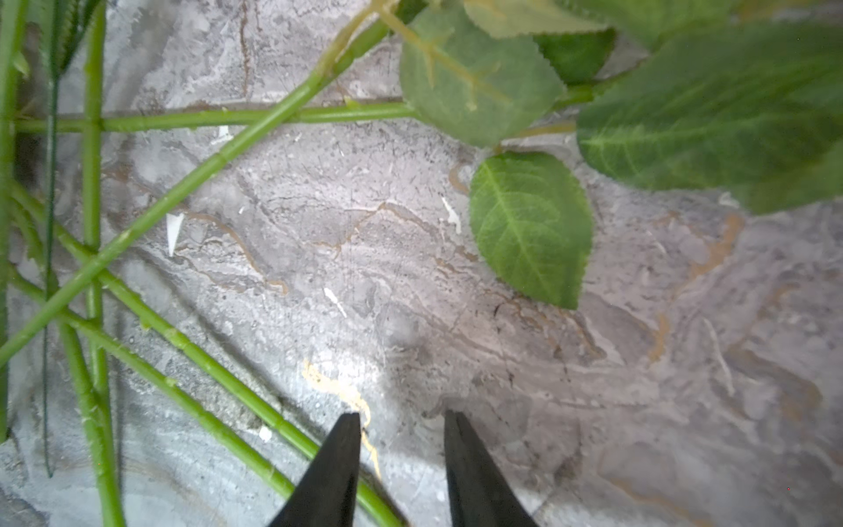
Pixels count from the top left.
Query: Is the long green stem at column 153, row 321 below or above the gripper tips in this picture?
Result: In the picture, the long green stem at column 153, row 321 is above the gripper tips.
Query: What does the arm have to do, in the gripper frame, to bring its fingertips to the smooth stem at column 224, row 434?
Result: The gripper should go 7.7 cm left, 2.9 cm down and 1.7 cm forward.
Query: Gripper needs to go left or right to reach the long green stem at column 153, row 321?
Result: Looks like left.
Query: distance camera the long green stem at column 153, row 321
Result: Maybe 12.5 cm.
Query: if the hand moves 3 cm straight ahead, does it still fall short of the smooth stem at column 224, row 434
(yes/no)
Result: no
